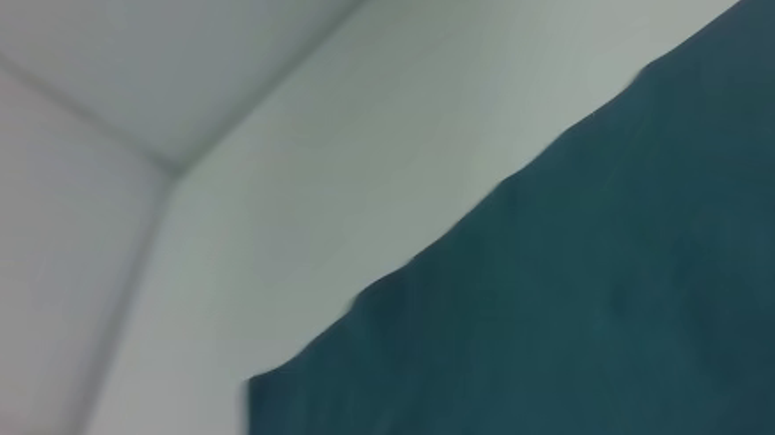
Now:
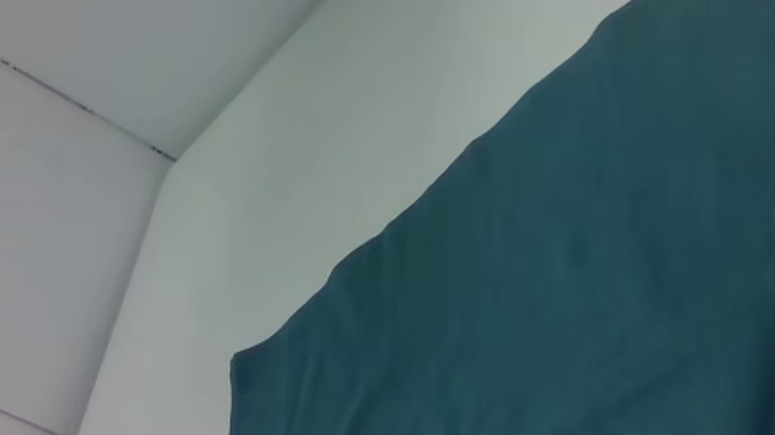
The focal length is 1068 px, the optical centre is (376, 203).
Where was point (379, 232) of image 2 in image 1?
[404, 264]
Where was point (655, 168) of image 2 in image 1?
[706, 223]
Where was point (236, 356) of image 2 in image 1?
[249, 381]
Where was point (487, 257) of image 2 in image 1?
[522, 299]
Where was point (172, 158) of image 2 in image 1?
[181, 171]
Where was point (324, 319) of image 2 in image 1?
[344, 349]
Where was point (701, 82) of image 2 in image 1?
[756, 137]
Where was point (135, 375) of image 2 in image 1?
[137, 391]
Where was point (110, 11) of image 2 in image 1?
[127, 21]
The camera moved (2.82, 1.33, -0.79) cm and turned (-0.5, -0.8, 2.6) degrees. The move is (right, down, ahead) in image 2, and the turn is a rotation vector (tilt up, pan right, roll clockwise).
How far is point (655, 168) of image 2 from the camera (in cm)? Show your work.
Same point in image 1: (706, 223)
Lens distortion: small
Without the rotation = (706, 223) rotated by (0.5, 0.8, -2.6) degrees = (723, 198)
Disparity in x = 723 - 655 = 68 px
Pixels from centre = 723 - 376 = 347 px
Depth = (focal length · move right - pixels from centre · move ahead) / disparity = (1068 · 2.82 - 347 · (-0.79)) / 68 = (3011.76 - (-274.13)) / 68 = 3285.89 / 68 = 48.3 cm
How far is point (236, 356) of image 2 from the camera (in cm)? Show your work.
Same point in image 1: (249, 381)
Lens distortion: small
Without the rotation = (249, 381) rotated by (0.5, 0.8, -2.6) degrees = (272, 376)
Disparity in x = 272 - 236 = 36 px
Pixels from centre = 272 - 376 = -104 px
Depth = (focal length · move right - pixels from centre · move ahead) / disparity = (1068 · 2.82 - (-104) · (-0.79)) / 36 = (3011.76 - 82.16) / 36 = 2929.6 / 36 = 81.4 cm
